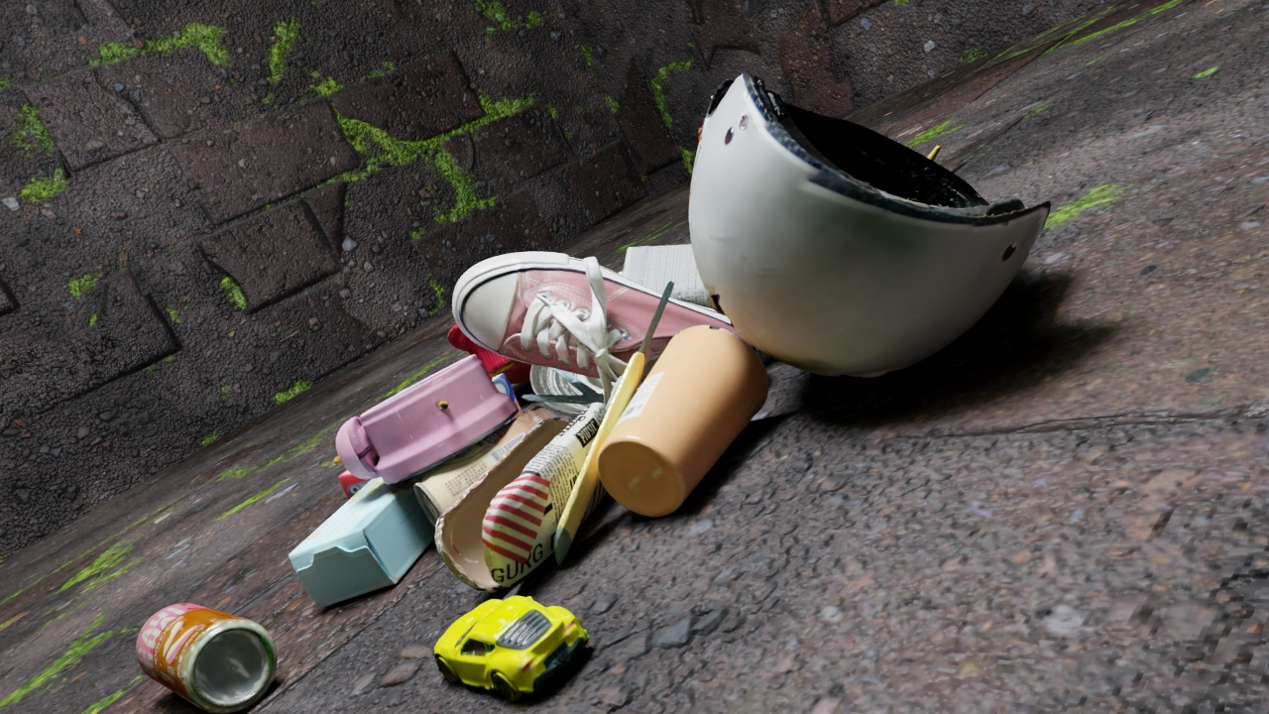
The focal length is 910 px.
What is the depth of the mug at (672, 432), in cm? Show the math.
Edge pixels: (742, 340), (613, 498)
Physical size ≈ 13.1 cm
Apparent size = √((742 - 613)² + (498 - 340)²) = 204 px
Depth = focal length × physical size / apparent size = 910 × 13.1 / 204 = 58.4 cm
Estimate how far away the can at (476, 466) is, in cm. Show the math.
Edge pixels: (423, 512), (540, 407)
Physical size ≈ 12.0 cm
Apparent size = √((540 - 423)² + (512 - 407)²) = 157 px
Depth = focal length × physical size / apparent size = 910 × 12.0 / 157 = 69.6 cm
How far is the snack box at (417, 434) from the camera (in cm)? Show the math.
Edge pixels: (341, 476), (511, 386)
Physical size ≈ 19.1 cm
Apparent size = √((511 - 341)² + (476 - 386)²) = 192 px
Depth = focal length × physical size / apparent size = 910 × 19.1 / 192 = 90.5 cm
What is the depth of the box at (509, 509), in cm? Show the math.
Edge pixels: (443, 560), (605, 406)
Physical size ≈ 14.4 cm
Apparent size = √((605 - 443)² + (560 - 406)²) = 224 px
Depth = focal length × physical size / apparent size = 910 × 14.4 / 224 = 58.5 cm
